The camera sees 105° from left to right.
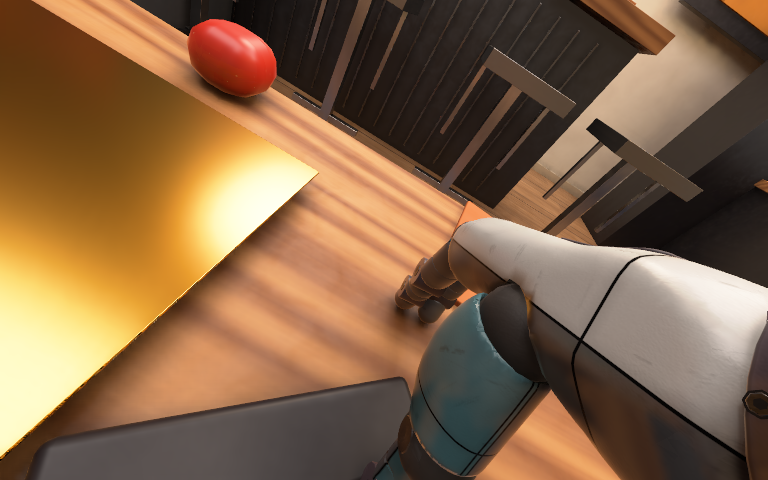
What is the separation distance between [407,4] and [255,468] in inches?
52.18

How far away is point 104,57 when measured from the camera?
26.9 cm

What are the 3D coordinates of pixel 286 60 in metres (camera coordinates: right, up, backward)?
(-0.551, 1.014, -1.677)

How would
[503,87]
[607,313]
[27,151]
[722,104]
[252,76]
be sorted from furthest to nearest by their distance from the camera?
1. [722,104]
2. [503,87]
3. [252,76]
4. [27,151]
5. [607,313]

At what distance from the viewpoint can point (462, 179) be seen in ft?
5.911

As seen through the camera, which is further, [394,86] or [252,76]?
[394,86]

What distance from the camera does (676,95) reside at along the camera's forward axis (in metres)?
2.621

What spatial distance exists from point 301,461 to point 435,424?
0.270 feet

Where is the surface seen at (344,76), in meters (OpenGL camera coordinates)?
(-0.181, 0.749, -1.360)

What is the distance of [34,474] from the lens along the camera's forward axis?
10.3 centimetres

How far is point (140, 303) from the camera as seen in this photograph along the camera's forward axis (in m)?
0.149

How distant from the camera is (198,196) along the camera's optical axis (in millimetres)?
212

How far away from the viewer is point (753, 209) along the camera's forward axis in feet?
6.109

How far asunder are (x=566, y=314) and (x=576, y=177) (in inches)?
149.00

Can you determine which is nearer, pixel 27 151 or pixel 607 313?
pixel 607 313

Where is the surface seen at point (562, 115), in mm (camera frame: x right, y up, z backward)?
(659, 460, -1096)

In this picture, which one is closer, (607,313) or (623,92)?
(607,313)

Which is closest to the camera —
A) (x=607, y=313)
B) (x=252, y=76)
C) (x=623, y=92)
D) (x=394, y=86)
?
(x=607, y=313)

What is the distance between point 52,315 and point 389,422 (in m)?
0.170

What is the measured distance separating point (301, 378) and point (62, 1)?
503 millimetres

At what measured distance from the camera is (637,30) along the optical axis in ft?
4.042

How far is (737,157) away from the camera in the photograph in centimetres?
185.6

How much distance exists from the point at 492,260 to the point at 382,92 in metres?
1.749
